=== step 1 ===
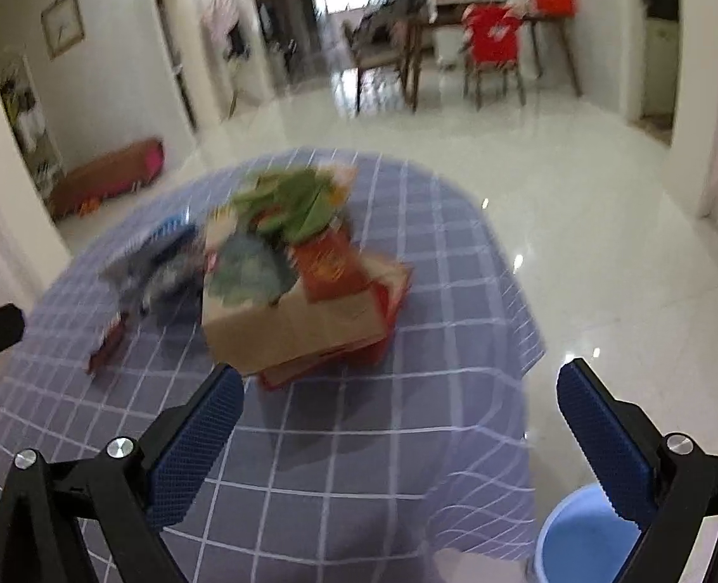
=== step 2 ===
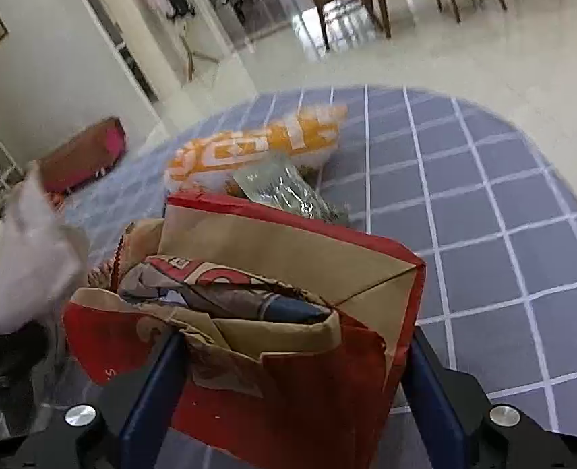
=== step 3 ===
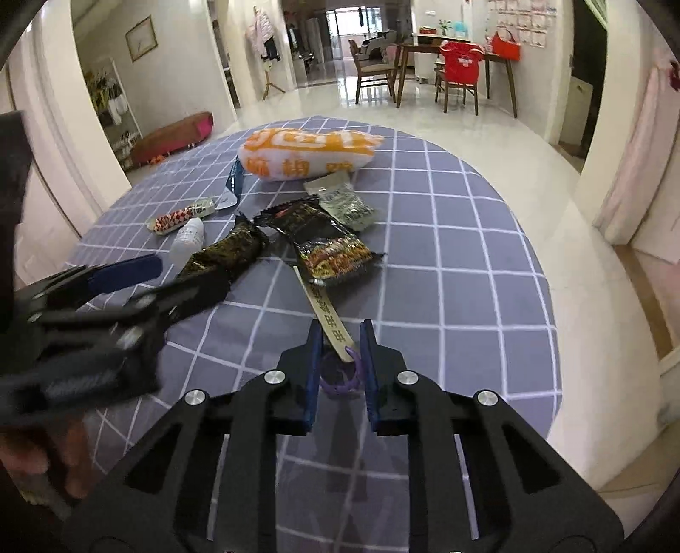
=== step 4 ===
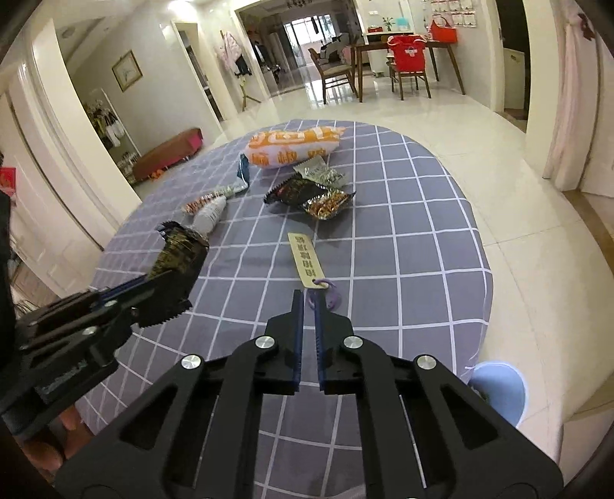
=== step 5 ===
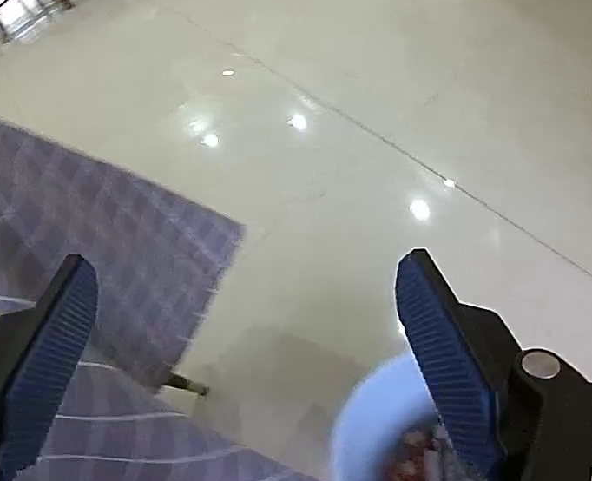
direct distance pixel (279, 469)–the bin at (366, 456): 0.2 metres
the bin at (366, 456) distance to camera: 0.6 metres
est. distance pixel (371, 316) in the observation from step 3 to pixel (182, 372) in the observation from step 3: 0.1 metres
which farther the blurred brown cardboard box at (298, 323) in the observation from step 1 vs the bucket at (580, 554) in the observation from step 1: the bucket
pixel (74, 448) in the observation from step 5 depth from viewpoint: 0.3 metres
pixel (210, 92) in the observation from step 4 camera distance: 3.3 metres
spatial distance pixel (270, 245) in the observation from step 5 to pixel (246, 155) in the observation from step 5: 0.3 metres
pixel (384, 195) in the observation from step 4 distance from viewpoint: 0.2 metres
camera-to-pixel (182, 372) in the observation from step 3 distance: 0.1 metres
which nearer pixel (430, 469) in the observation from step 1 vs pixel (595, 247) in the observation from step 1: pixel (430, 469) in the observation from step 1
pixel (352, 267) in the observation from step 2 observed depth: 0.1 metres
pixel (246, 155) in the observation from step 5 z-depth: 1.3 metres
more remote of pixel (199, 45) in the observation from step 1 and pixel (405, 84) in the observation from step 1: pixel (199, 45) in the observation from step 1
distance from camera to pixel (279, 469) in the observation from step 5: 0.5 metres
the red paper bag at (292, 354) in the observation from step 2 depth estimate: 0.1 metres
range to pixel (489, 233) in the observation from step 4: 0.9 metres
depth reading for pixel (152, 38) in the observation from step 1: 2.4 metres
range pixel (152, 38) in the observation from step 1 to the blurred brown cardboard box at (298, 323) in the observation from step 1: 3.5 metres
